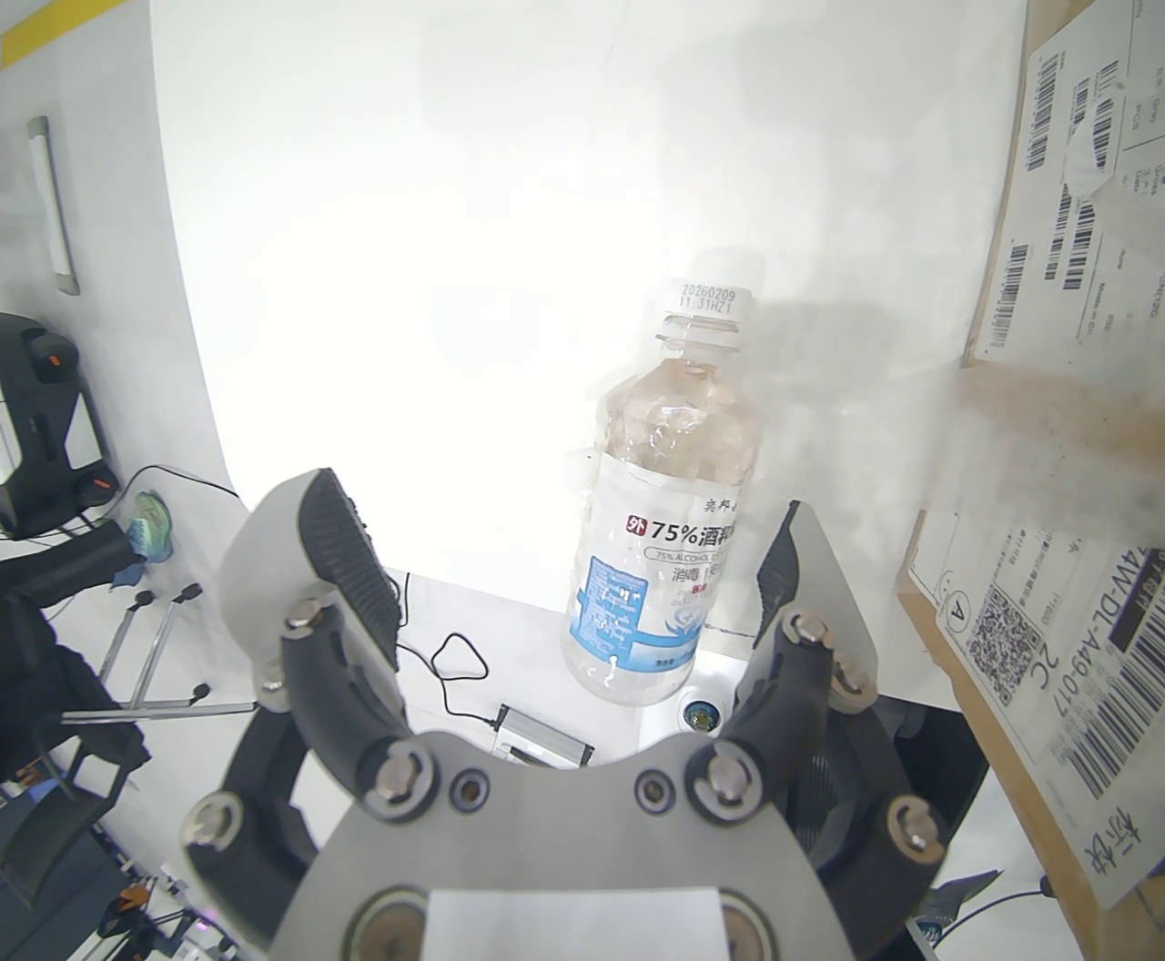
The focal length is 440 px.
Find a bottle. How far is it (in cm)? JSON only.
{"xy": [677, 431], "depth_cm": 15.4}
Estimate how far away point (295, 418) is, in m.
0.280
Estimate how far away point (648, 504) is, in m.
0.160
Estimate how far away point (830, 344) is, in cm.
17.5
